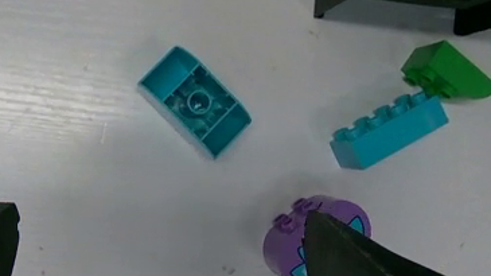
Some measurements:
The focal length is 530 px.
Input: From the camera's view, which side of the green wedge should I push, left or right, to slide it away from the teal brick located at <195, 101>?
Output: left
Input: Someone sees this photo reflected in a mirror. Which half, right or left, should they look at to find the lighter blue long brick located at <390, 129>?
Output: left
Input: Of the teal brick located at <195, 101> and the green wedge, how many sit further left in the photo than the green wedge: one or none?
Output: one
